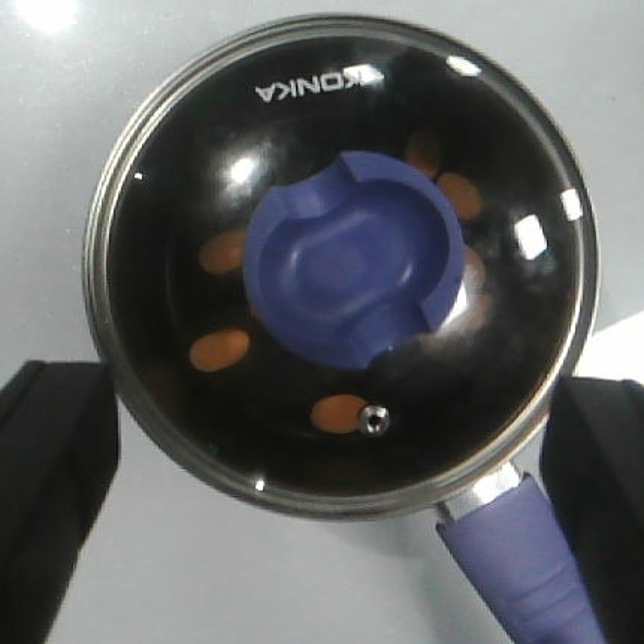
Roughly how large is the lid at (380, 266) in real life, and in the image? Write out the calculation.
Actual span ~ 17.1 cm
Endpoints: (85, 266), (595, 266)
Span in pixels = 595 - 85 = 510 px
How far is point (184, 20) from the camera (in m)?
0.34
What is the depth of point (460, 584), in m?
0.33
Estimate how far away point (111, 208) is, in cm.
24.7
